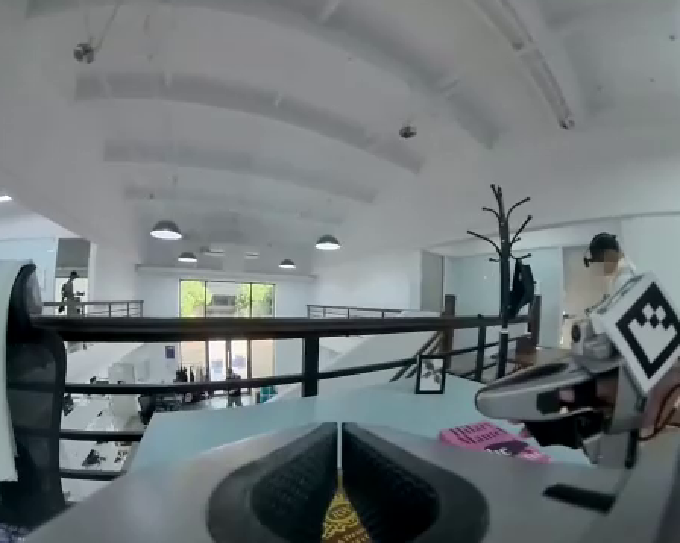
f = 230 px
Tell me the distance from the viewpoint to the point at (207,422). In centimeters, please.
47.8 cm
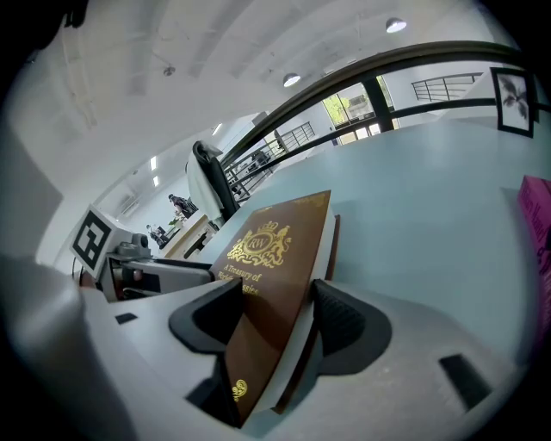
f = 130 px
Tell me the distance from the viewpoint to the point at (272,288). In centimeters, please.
10.6 cm
